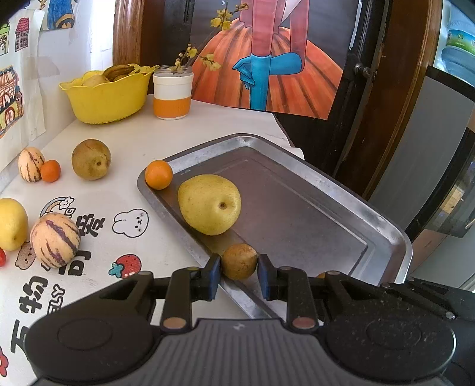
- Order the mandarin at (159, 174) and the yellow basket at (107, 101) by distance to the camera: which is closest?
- The mandarin.
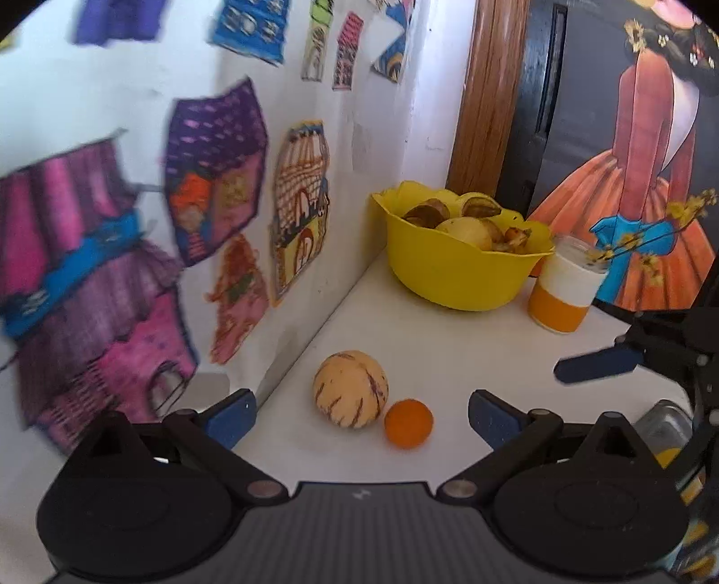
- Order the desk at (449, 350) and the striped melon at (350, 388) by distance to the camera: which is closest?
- The striped melon.
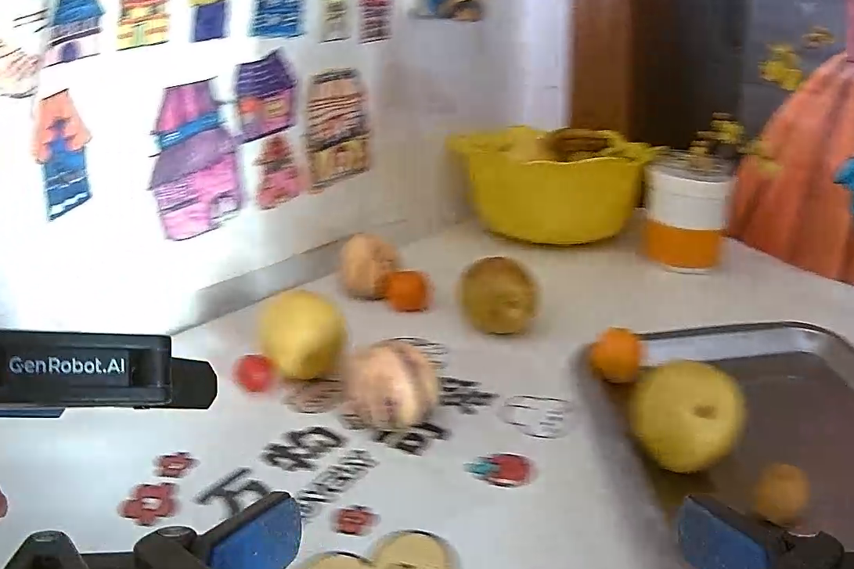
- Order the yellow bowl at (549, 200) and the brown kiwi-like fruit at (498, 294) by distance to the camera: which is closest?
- The brown kiwi-like fruit.
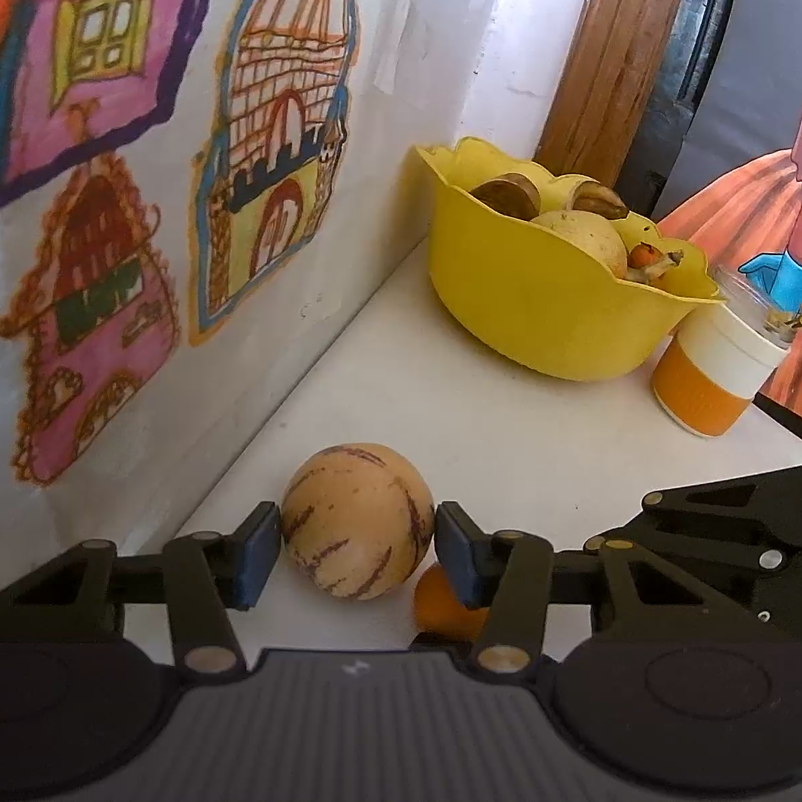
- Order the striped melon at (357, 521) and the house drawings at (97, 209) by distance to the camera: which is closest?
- The house drawings.
